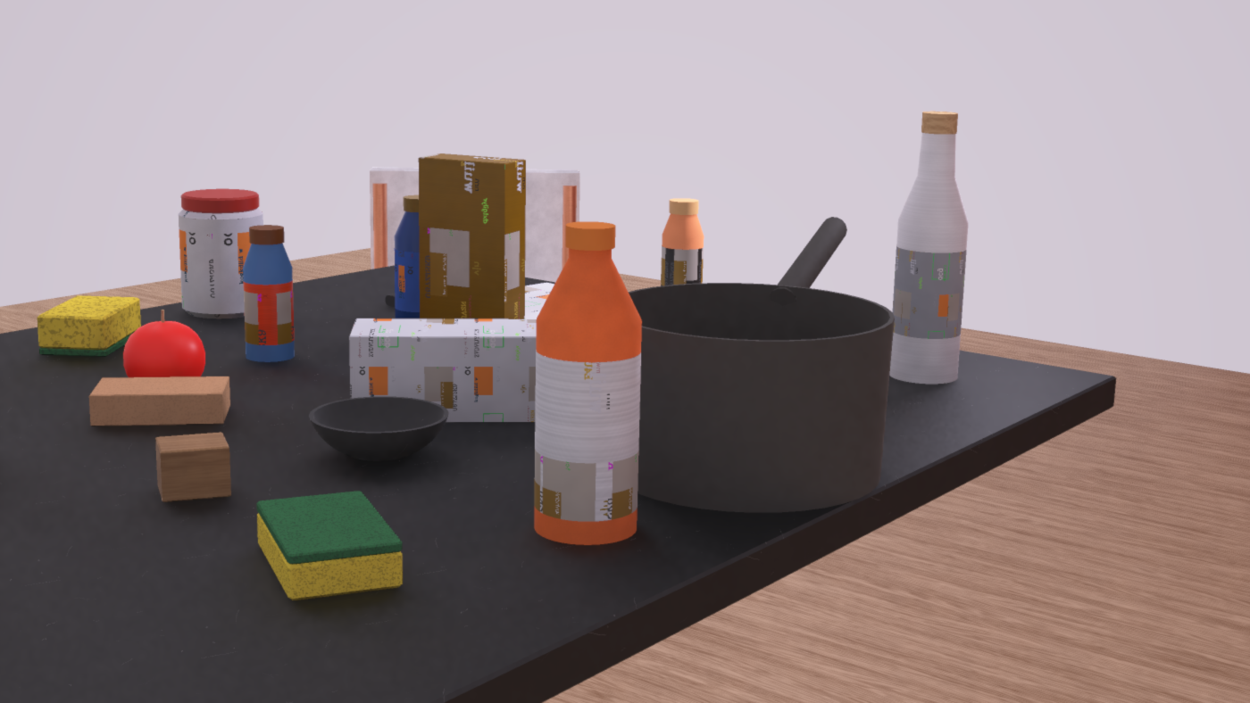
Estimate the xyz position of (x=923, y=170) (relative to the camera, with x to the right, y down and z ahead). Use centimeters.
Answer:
(25.5, -15.4, 137.1)

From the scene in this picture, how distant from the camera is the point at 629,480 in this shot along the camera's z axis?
98.4 centimetres

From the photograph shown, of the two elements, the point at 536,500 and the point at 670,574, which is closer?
the point at 670,574

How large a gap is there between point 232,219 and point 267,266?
7.42 inches

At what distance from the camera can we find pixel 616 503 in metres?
0.978

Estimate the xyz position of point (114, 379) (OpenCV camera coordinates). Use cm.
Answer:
(-39.6, 2.2, 124.7)

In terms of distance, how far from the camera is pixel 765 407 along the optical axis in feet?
3.368

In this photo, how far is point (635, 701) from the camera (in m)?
2.803

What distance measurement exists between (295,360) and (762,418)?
1.802ft

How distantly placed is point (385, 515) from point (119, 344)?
21.17 inches

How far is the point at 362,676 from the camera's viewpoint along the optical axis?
0.788 metres

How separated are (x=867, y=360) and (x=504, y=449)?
0.282 meters

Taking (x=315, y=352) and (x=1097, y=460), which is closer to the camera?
(x=315, y=352)

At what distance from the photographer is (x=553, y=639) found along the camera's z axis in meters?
0.837

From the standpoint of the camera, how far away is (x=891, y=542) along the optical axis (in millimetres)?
3631

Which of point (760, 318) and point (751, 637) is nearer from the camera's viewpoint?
point (760, 318)

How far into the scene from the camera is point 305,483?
108.4 centimetres
